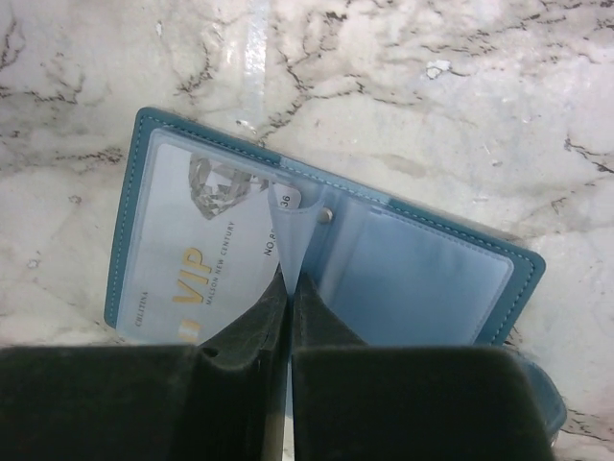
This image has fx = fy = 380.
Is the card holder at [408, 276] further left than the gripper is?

no

